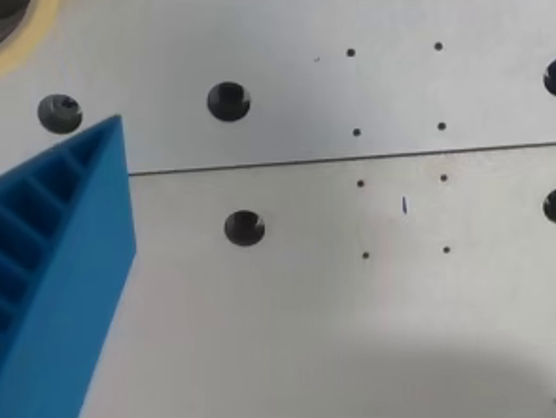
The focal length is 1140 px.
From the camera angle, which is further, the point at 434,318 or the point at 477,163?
the point at 434,318

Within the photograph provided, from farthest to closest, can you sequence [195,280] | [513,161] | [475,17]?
[195,280] > [513,161] > [475,17]

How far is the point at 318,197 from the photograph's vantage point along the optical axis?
49.8cm

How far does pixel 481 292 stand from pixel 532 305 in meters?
0.03

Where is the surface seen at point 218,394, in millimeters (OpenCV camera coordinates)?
(-28, 87, 550)

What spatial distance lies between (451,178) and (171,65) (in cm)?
12.9

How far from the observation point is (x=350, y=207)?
49.9 centimetres

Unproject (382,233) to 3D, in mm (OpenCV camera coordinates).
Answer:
(46, 11, 505)

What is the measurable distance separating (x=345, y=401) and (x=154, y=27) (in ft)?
0.66

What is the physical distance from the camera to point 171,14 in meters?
0.46

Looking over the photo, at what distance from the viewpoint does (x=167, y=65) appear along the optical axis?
0.47 meters

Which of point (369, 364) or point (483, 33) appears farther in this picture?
point (369, 364)

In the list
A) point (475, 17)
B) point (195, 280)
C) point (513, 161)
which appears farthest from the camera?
point (195, 280)

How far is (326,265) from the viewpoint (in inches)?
20.24

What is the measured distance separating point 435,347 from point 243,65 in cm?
16.3

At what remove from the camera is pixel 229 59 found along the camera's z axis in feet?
1.54

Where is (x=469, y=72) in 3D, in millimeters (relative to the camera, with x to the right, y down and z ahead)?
(79, -56, 466)

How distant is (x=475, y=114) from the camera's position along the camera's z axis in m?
0.47

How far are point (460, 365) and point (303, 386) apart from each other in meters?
0.07

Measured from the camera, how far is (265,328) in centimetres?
53.1

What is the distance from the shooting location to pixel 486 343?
1.736 ft

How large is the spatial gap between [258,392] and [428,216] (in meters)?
0.12

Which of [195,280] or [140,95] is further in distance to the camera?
[195,280]
